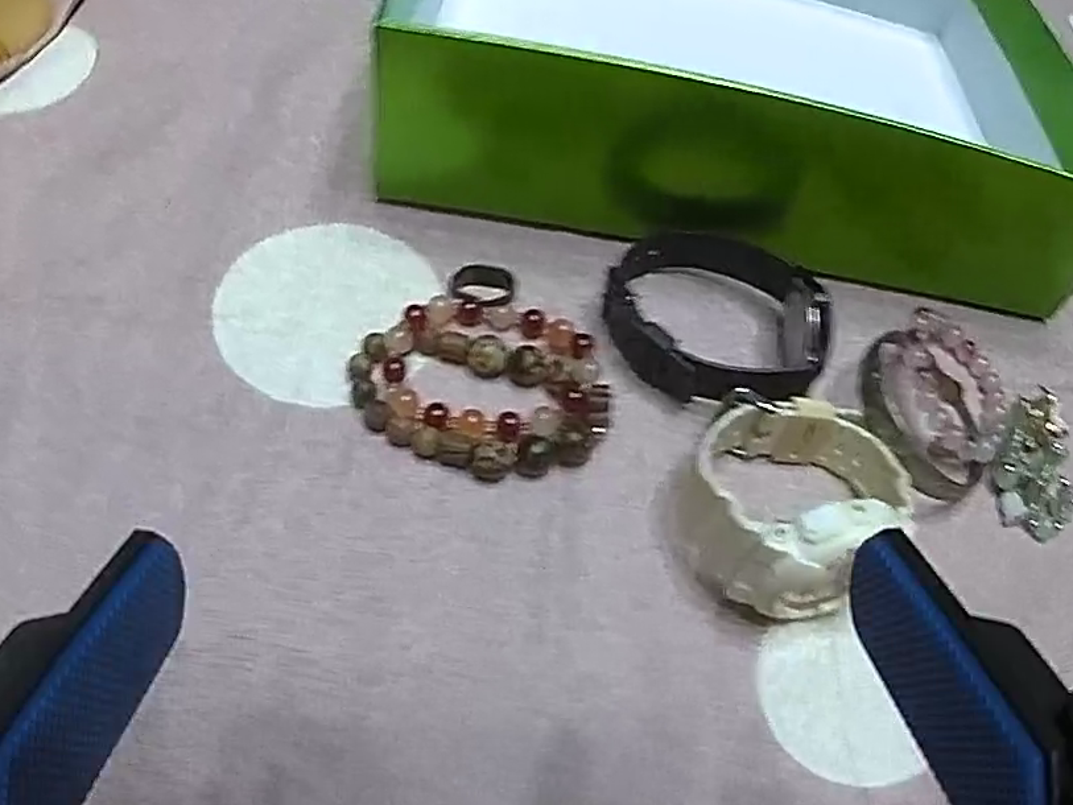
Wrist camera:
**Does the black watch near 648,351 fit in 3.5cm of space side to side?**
no

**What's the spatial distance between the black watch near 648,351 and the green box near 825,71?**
20.4cm

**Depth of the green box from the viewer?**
35.5cm

